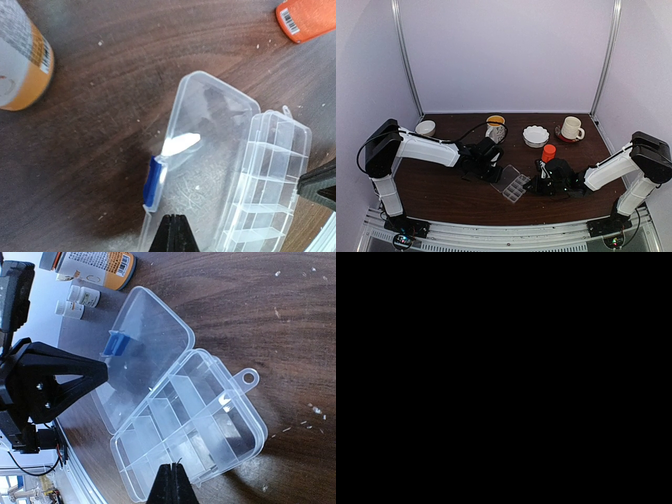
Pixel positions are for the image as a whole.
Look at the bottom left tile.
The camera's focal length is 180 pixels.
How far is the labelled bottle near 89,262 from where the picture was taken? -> 0.148 m
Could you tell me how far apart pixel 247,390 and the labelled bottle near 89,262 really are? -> 0.188 m
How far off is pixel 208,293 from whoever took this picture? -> 0.110 m
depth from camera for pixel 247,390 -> 0.089 m
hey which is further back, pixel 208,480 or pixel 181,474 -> pixel 208,480
